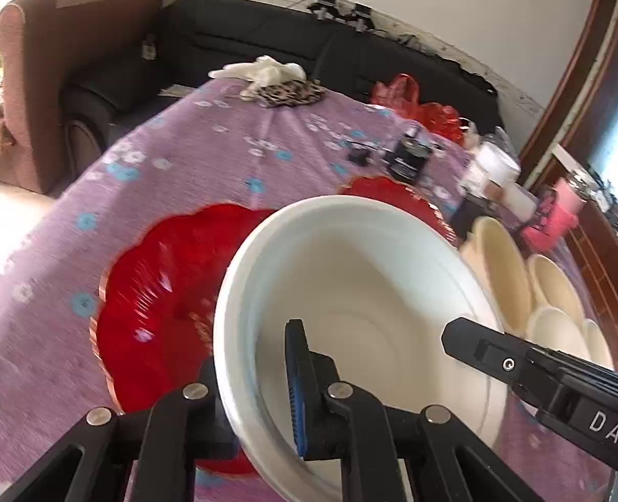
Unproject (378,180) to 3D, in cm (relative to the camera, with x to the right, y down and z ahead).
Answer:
(8.8, -8.7, 38.3)

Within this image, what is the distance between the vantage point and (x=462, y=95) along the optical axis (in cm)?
130.2

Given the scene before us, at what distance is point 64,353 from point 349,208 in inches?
8.22

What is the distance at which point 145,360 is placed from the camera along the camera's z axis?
165mm

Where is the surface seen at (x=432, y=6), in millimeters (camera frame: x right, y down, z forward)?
(703, -1264, 1204)

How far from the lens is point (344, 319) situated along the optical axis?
155 millimetres

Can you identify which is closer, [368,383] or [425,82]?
[368,383]

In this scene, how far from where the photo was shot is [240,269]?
0.101 m

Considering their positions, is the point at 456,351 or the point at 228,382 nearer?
the point at 228,382

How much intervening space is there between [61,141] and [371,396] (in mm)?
1530

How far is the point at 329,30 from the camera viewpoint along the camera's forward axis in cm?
121.6

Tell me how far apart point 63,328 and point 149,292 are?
0.076m

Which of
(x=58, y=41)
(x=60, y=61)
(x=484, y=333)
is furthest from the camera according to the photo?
(x=60, y=61)

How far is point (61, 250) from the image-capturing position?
20.9 centimetres

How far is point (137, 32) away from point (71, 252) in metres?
1.551

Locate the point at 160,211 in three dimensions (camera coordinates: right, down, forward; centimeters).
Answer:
(-14.1, -3.8, 27.9)

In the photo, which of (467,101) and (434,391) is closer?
(434,391)

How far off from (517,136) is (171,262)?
213.4 centimetres

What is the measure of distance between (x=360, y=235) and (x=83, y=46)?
4.669 ft

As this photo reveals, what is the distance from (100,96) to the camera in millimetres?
906

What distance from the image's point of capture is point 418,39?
1.344m

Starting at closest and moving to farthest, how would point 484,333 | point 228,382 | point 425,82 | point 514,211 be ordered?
1. point 228,382
2. point 484,333
3. point 514,211
4. point 425,82

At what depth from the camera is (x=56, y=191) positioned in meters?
1.112
